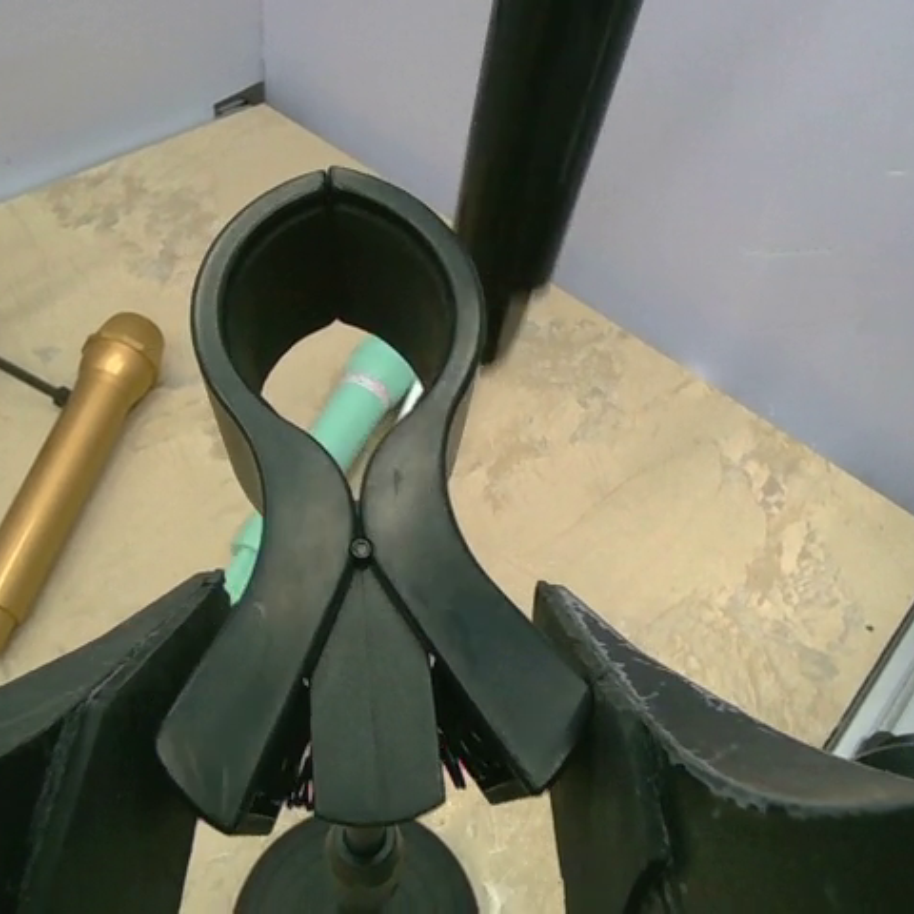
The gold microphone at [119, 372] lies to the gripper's left.
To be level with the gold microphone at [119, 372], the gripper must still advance 30.0 centimetres.
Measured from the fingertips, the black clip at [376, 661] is 5.0 centimetres away.
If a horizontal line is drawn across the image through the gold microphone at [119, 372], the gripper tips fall below it.
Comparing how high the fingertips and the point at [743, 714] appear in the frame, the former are higher.
